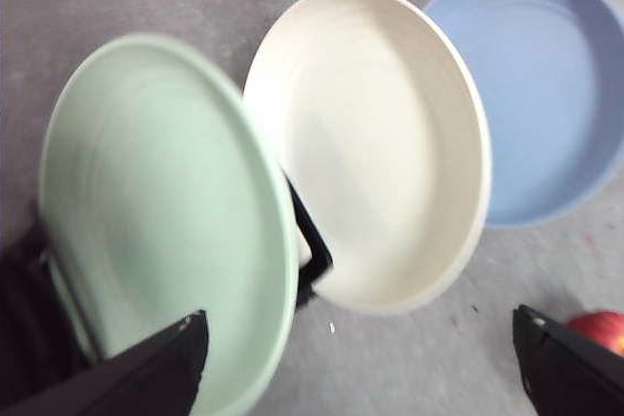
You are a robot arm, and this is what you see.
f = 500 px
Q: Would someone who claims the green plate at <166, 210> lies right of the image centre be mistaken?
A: Yes.
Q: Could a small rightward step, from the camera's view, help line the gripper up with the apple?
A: Yes.
